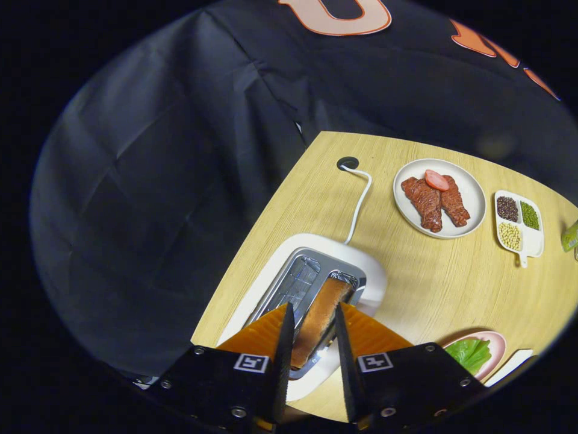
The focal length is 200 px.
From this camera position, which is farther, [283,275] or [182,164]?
[182,164]

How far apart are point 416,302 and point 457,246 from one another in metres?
0.14

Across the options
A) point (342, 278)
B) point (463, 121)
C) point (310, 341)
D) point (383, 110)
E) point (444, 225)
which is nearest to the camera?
point (310, 341)

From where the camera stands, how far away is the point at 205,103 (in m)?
0.56

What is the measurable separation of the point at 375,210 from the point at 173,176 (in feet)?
2.09

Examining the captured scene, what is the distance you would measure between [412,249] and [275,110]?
30.14 inches

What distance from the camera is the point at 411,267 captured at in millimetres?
275

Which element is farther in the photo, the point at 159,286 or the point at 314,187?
the point at 159,286

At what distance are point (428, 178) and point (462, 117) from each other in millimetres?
311

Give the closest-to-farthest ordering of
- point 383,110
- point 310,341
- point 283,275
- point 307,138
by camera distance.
point 310,341 < point 283,275 < point 383,110 < point 307,138

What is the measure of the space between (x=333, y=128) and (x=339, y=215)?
592mm

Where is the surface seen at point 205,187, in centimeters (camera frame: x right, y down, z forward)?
(-32.7, -13.0, 71.0)

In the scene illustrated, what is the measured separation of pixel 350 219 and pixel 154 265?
0.70m

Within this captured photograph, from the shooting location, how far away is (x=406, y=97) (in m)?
0.41

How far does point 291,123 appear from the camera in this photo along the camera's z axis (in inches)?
30.83

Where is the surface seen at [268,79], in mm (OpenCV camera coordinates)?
(-107, -625, 597)

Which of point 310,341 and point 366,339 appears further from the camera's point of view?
point 310,341

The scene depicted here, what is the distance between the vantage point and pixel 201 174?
0.68m

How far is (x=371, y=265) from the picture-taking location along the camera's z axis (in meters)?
0.16

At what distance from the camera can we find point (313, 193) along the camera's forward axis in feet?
1.49

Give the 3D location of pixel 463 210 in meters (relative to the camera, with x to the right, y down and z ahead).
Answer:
(0.324, -0.020, 0.263)

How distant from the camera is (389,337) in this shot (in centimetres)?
7.5

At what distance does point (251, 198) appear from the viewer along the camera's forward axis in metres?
0.90
